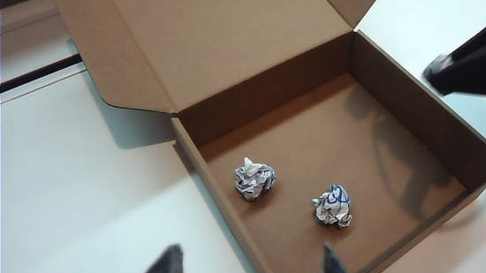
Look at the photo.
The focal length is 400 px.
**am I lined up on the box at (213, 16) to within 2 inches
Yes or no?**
No

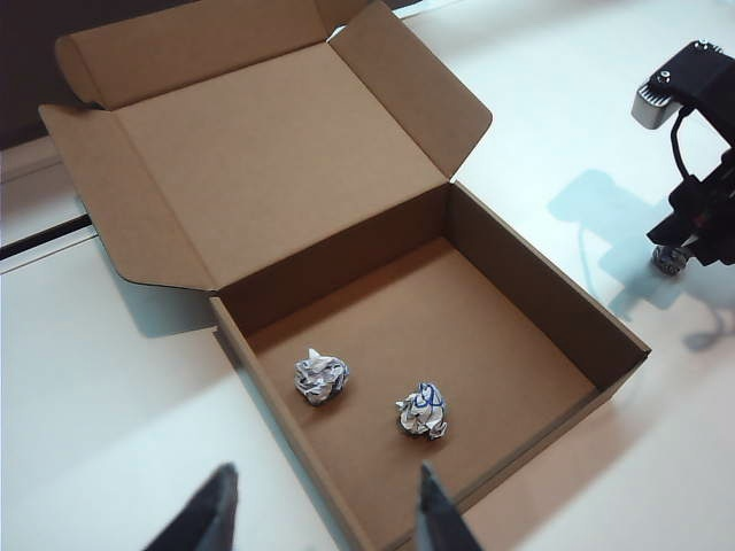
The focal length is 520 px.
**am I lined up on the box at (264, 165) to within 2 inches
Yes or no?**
No

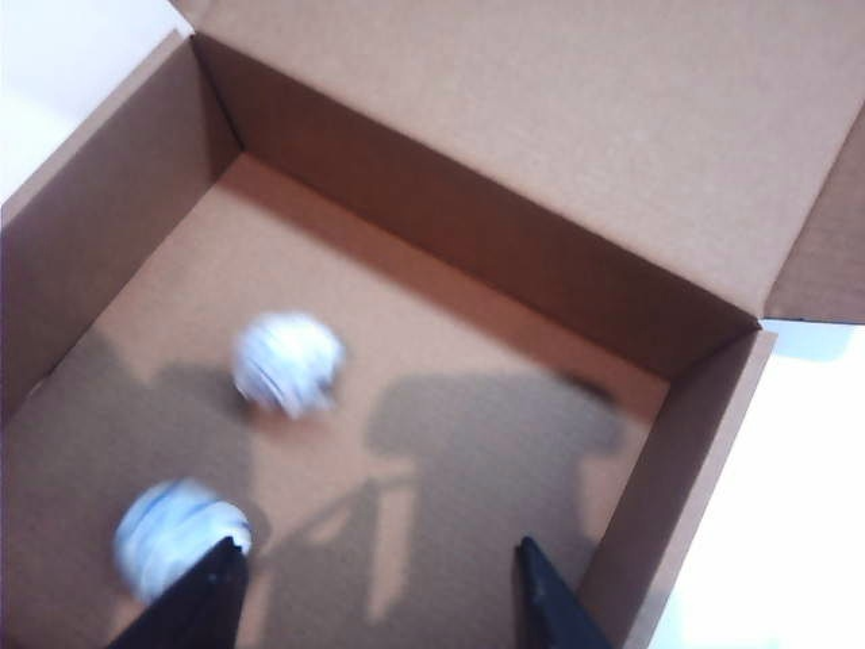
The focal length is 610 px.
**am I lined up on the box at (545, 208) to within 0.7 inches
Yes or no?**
No

